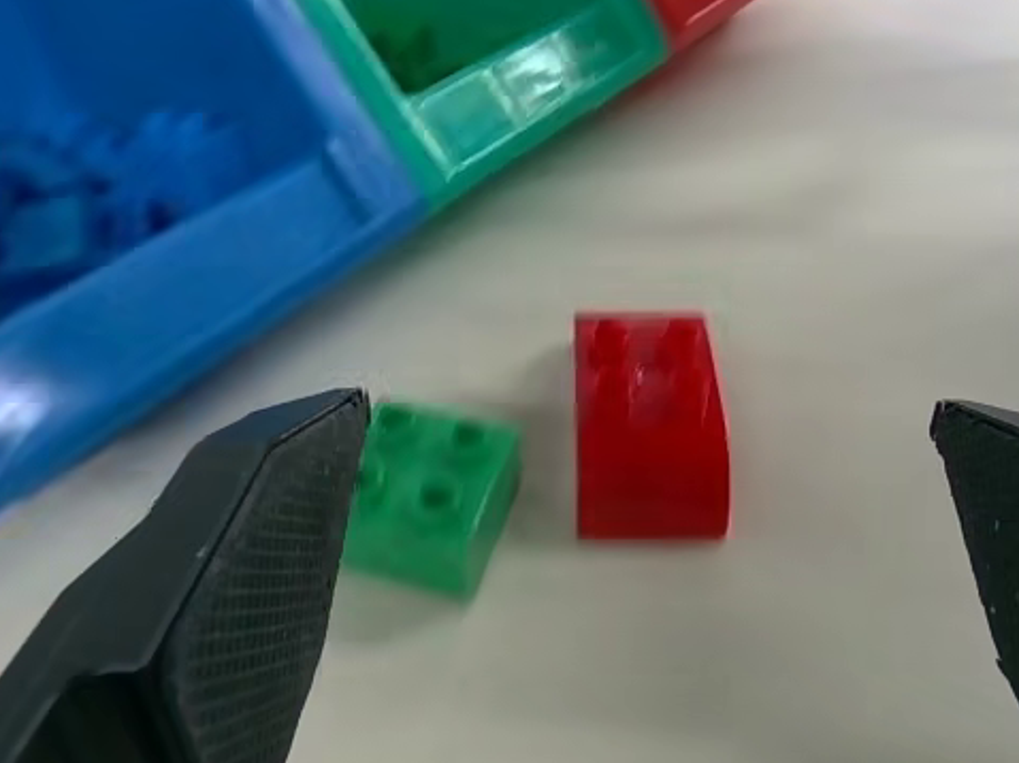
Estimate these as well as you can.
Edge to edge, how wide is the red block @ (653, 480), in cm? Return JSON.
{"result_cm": 3.0}
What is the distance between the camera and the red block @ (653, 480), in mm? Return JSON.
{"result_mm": 165}
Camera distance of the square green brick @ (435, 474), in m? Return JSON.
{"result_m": 0.158}
